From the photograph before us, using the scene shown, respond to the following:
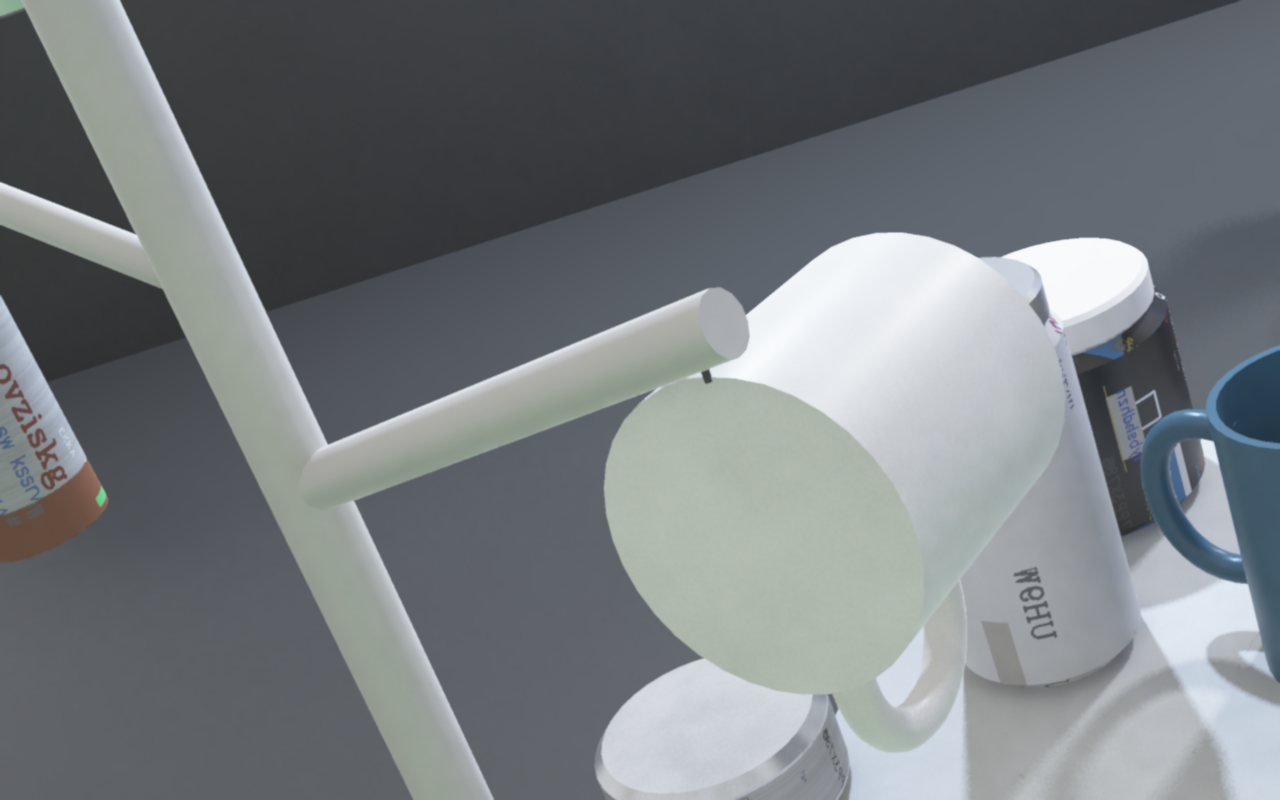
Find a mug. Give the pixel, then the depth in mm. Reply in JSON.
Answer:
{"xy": [1243, 481], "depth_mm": 552}

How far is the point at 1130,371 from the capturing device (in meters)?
0.668

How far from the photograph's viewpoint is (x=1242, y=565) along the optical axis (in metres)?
0.609

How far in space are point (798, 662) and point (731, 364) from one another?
63 millimetres

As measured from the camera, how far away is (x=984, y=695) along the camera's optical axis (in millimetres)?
639

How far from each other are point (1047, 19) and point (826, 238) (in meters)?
0.277

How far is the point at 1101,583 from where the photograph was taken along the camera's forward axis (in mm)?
613

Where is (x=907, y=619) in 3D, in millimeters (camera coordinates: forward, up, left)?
(340, -42, -51)

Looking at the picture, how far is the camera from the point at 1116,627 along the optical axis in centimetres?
62.2

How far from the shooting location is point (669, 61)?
127.0 centimetres

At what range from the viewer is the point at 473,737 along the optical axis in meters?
0.732

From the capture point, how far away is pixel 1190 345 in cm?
82.0

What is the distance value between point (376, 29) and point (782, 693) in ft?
2.562

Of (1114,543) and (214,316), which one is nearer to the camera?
(214,316)

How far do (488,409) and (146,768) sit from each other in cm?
50.3

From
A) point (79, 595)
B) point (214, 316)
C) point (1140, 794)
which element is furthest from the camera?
point (79, 595)

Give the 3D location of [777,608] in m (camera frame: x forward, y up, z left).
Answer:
(0.356, -0.041, -0.027)

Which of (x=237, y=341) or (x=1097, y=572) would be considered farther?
(x=1097, y=572)
